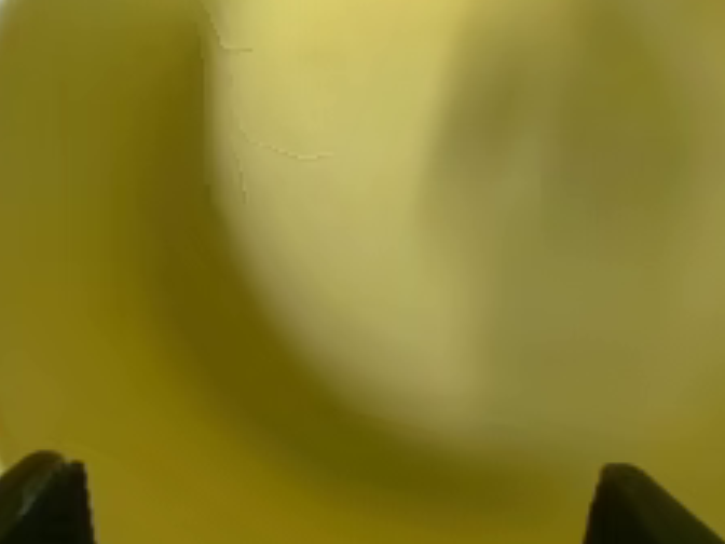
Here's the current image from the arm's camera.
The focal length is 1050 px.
From the look of it, the point at column 270, row 406 is 18.1 cm from the camera.
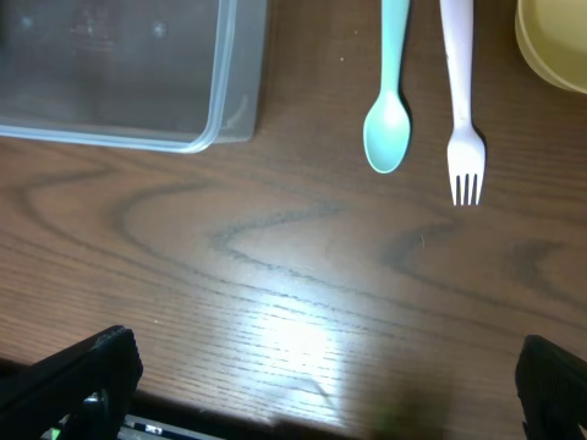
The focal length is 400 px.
From the look of it, the point at column 330, row 210 is 30.8 cm from the camera.
